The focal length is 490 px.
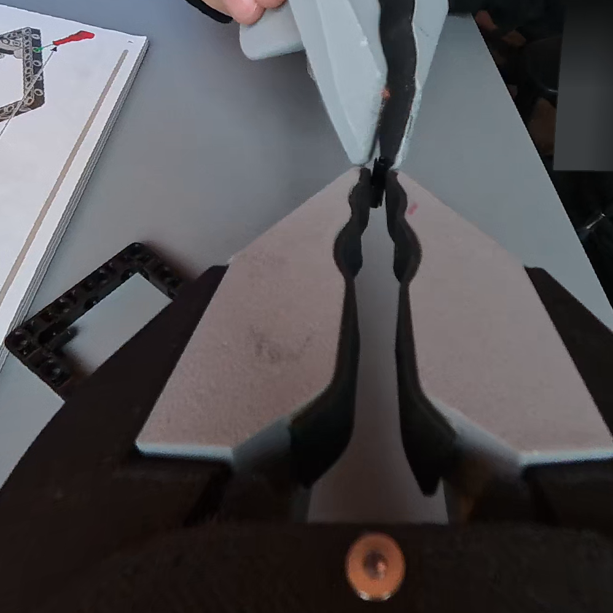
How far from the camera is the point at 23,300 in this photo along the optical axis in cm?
19.9

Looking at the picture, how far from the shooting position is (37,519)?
6.8 cm

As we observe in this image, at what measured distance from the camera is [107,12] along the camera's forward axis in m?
0.27

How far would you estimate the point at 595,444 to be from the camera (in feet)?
0.21

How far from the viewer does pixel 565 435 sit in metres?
0.07

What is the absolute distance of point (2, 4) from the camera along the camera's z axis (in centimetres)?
25.8

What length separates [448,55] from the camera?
305 mm

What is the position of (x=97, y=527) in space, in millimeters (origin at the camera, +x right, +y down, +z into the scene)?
(-22, 24, 66)

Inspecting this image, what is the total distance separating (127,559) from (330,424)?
2.8cm

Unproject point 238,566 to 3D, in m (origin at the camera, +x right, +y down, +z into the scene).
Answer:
(-0.006, 0.025, 0.057)

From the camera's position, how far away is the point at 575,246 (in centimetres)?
25.1

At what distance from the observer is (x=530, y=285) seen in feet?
0.28

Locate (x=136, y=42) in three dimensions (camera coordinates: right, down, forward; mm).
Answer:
(-87, -142, 260)
